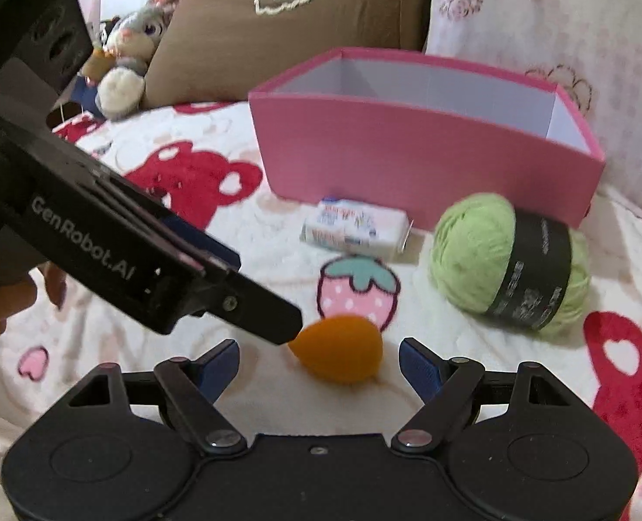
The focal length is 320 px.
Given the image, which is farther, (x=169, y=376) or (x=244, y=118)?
(x=244, y=118)

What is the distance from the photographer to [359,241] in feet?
0.795

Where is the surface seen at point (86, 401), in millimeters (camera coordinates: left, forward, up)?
(65, 66, -38)

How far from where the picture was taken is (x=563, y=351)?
168mm

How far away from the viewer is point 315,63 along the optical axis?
32.0 centimetres

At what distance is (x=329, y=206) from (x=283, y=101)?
3.75 inches

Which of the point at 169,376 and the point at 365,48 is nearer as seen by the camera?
the point at 169,376

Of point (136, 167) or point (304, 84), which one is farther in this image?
point (136, 167)

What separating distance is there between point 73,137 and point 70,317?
0.636m

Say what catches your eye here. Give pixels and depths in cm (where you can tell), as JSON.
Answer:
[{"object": "plush rabbit", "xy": [126, 61], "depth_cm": 57.5}, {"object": "brown cushion", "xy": [287, 26], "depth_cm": 40.4}, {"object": "pink floral pillow", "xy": [561, 22]}]

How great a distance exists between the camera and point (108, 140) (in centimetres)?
52.3

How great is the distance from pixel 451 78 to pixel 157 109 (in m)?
0.602

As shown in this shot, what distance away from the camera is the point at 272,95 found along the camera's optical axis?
9.13 inches

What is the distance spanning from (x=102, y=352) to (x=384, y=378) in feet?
0.654

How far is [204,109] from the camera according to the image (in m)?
0.540

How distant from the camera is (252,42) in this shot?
445mm

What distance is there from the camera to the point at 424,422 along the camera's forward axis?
0.062 meters

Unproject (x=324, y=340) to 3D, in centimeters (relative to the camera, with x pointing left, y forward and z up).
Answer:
(-0.2, 17.6, -4.4)
